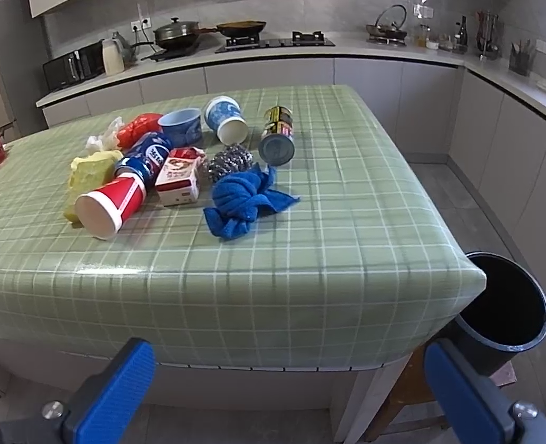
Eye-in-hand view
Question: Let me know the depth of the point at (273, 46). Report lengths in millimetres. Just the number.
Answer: 1780

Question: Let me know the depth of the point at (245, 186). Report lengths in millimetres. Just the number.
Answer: 381

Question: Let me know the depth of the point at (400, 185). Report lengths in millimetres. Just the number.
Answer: 419

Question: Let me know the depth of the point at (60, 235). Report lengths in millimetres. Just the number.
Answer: 397

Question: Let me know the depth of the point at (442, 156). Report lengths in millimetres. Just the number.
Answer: 2112

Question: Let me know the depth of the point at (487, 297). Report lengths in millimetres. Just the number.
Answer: 605

